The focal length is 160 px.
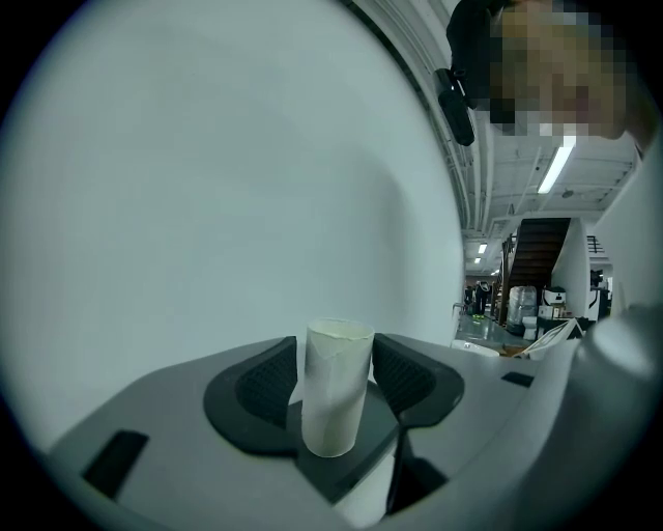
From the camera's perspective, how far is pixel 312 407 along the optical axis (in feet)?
0.287

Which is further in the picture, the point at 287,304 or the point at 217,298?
the point at 287,304

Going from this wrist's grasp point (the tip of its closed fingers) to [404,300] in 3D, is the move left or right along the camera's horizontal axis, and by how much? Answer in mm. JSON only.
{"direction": "right", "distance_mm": 153}

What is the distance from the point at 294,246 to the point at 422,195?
489mm

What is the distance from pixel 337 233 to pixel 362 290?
8.8cm

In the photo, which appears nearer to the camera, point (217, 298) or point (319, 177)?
point (217, 298)

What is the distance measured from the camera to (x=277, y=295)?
126 mm

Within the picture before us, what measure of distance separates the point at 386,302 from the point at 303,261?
189 millimetres

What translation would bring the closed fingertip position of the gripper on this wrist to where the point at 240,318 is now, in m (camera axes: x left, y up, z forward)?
(0.077, 0.012, -0.006)

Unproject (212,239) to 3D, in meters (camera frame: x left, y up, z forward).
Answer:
(0.081, 0.017, 0.090)

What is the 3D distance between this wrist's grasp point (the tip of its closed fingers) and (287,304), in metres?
0.056

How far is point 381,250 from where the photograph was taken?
9.89 inches

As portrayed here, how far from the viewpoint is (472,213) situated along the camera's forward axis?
211.4 centimetres

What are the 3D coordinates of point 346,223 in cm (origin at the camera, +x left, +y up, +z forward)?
(-1.7, 5.0, 18.9)

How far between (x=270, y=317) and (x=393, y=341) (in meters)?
0.095

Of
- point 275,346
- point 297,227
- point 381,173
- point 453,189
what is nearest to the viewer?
point 275,346

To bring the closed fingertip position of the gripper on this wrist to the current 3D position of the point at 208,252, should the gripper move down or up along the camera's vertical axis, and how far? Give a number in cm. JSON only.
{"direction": "up", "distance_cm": 6.1}

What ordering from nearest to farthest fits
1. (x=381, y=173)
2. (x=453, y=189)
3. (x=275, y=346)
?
(x=275, y=346)
(x=381, y=173)
(x=453, y=189)

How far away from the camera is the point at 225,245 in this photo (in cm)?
9.7

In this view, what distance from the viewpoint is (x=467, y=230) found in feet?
9.027

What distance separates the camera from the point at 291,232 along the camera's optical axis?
136mm

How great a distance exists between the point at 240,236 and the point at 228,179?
0.146ft

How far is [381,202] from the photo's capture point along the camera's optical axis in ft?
0.833

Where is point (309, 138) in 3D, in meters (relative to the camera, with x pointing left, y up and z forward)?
(0.026, 0.140, 0.147)

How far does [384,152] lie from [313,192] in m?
0.233

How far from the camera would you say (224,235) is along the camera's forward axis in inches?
3.77
